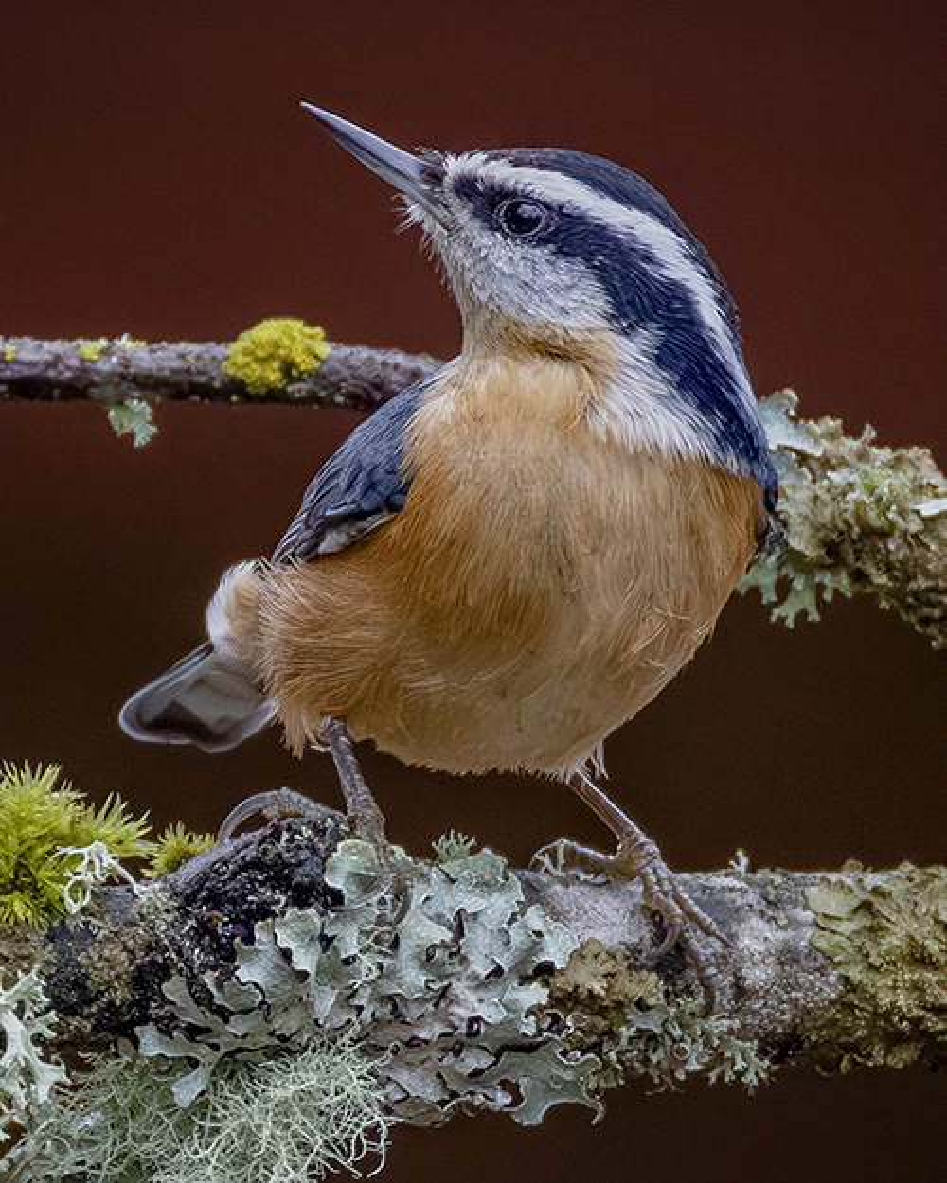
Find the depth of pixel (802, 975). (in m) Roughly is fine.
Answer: 0.20 m
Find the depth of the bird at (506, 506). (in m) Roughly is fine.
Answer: 0.19 m
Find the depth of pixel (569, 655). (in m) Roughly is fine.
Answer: 0.19 m
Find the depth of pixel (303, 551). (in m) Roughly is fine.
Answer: 0.21 m
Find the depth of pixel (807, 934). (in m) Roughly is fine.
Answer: 0.20 m
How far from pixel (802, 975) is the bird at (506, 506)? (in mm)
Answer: 54 mm
